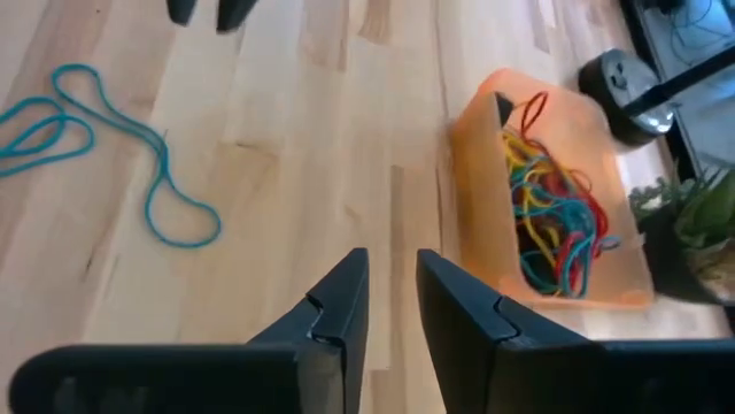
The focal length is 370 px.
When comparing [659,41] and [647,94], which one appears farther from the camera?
[659,41]

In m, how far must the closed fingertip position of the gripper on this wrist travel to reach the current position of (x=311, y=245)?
0.156

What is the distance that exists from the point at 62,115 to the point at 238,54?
0.124 m

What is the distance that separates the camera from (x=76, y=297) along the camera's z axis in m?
0.198

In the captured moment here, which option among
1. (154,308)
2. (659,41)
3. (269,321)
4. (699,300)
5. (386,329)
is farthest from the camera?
(659,41)

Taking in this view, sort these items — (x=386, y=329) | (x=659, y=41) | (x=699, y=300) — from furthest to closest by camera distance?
(x=659, y=41) > (x=699, y=300) > (x=386, y=329)

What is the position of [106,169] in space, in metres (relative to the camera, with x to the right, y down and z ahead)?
(-0.158, -0.021, 0.226)

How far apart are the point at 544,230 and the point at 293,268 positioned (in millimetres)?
193

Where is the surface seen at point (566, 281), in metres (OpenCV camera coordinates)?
(0.146, 0.055, 0.270)

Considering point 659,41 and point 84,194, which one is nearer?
point 84,194

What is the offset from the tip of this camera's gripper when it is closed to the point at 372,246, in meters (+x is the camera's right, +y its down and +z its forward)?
(-0.005, 0.012, 0.166)

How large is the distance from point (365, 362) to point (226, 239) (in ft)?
0.393

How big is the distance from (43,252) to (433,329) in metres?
0.219

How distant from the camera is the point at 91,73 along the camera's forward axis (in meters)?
0.243

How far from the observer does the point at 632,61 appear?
46.8 centimetres

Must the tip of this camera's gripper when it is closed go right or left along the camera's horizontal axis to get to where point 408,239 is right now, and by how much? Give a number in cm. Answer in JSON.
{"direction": "right", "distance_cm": 2.2}

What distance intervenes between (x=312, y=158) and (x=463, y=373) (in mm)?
227

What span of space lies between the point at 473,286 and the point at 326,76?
273mm

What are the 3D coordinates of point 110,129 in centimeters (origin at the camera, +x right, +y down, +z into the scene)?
(-16.2, -4.8, 23.5)

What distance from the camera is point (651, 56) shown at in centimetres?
53.1

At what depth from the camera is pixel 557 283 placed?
27.5 centimetres

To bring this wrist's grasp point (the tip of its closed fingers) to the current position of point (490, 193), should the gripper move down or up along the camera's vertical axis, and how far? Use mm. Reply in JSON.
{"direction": "up", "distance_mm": 27}

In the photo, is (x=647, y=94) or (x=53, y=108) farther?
(x=647, y=94)

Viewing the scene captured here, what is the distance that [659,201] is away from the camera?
368mm

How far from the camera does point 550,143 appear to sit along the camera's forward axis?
376mm

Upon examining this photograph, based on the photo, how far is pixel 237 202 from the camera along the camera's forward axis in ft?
0.817

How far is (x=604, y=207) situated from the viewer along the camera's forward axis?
0.315m
